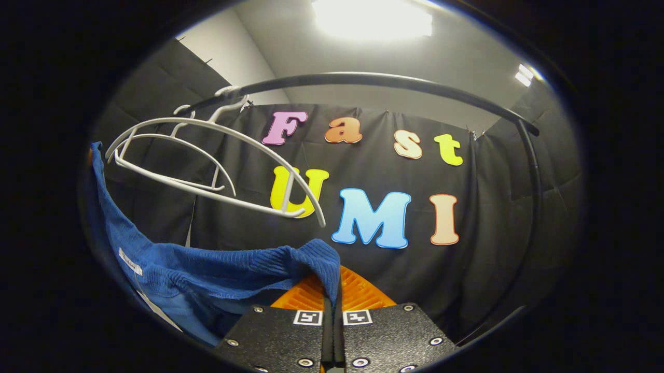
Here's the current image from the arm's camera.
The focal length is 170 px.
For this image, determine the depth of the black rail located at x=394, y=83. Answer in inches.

Around 4.8 inches.

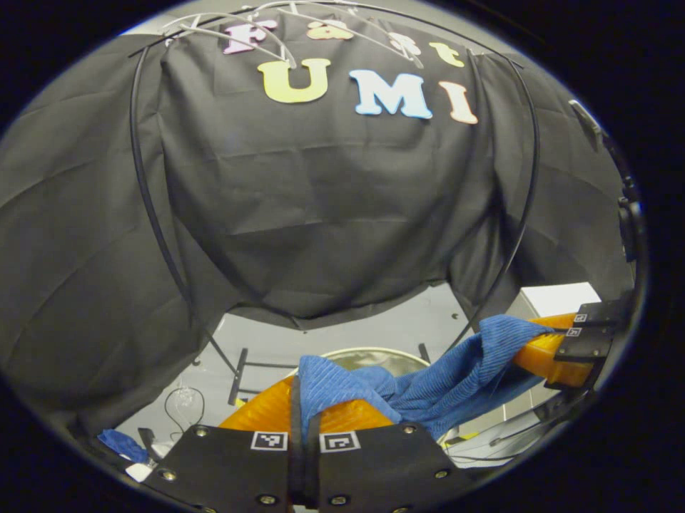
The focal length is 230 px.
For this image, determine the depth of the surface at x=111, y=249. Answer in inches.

Around 20.1 inches.

